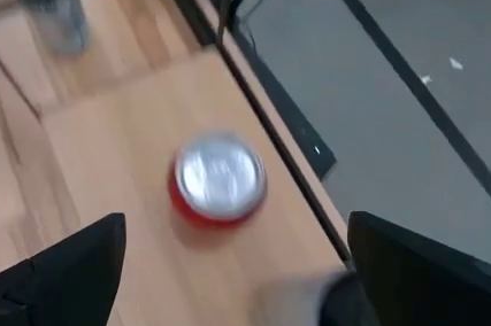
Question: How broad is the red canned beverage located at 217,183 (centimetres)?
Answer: Close to 6 centimeters.

